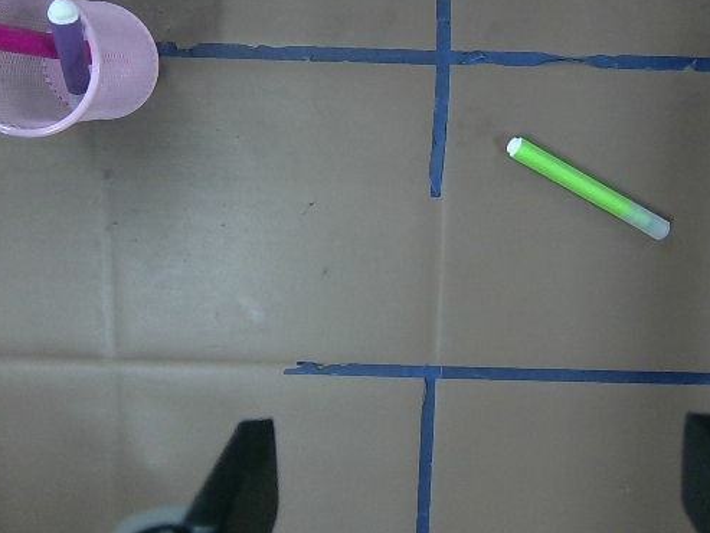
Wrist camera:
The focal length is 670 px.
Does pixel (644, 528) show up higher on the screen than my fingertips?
no
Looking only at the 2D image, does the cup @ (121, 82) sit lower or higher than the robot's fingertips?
higher
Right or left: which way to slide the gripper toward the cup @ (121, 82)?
left
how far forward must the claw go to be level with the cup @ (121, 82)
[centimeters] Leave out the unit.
27.0
